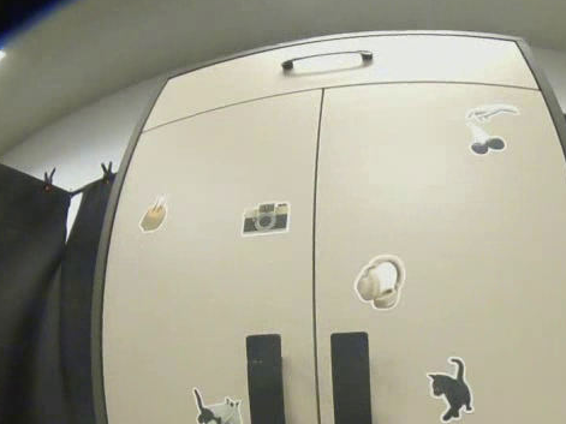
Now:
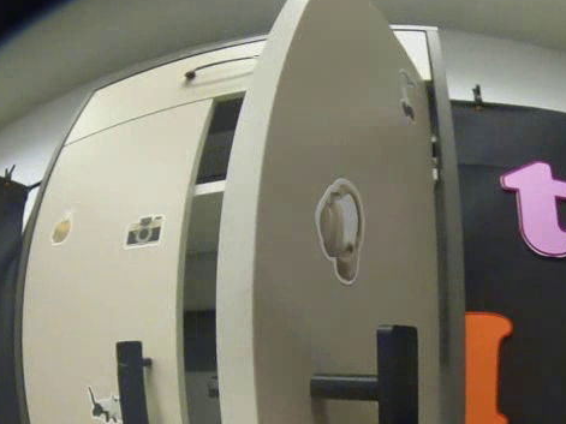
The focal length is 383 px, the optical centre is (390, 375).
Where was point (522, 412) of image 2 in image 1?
out of view
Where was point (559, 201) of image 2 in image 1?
out of view
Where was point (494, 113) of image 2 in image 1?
hidden
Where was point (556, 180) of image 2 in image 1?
out of view
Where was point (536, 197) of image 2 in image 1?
out of view
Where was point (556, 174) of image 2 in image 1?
out of view
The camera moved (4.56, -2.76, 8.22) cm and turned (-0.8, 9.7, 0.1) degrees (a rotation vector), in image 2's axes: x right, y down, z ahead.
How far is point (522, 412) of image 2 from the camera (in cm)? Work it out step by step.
Same point in image 1: out of view, so can't triangulate
Depth by eye ≈ 48.3 cm
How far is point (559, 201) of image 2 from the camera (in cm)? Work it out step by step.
Same point in image 1: out of view, so can't triangulate
Depth by eye ≈ 47.1 cm
